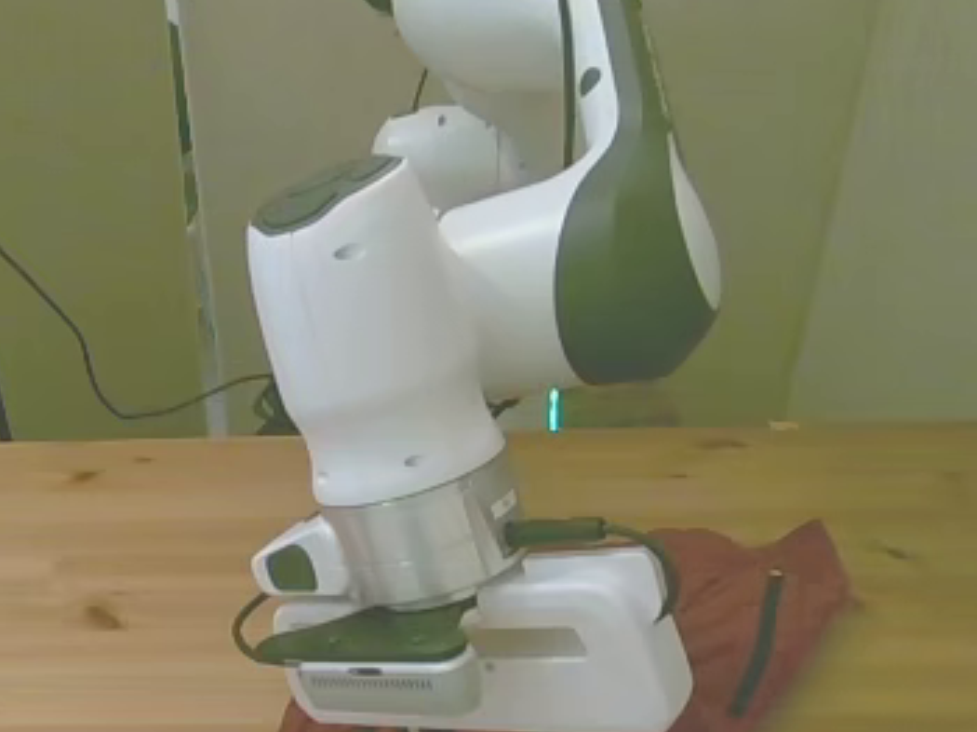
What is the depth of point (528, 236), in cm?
47.7
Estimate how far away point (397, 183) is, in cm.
43.6
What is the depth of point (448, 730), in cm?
55.4
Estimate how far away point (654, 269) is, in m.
0.45
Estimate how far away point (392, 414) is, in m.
0.44
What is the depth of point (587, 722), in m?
0.47
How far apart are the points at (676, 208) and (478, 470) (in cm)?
13.6
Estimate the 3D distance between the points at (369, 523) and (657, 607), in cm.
12.1
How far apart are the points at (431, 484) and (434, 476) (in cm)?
0.4
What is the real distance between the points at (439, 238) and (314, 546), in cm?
14.3
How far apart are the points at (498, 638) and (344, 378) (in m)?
0.14
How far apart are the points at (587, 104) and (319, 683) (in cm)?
30.6
